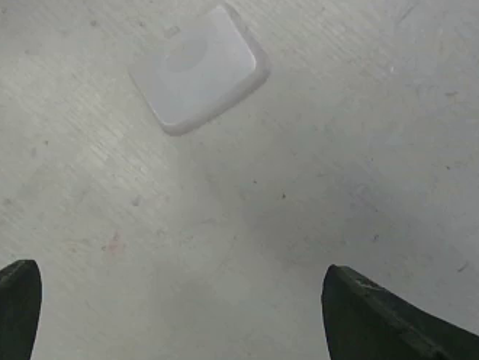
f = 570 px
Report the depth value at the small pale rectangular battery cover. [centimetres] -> 23.4 cm
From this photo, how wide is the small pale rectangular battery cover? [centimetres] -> 4.9 cm
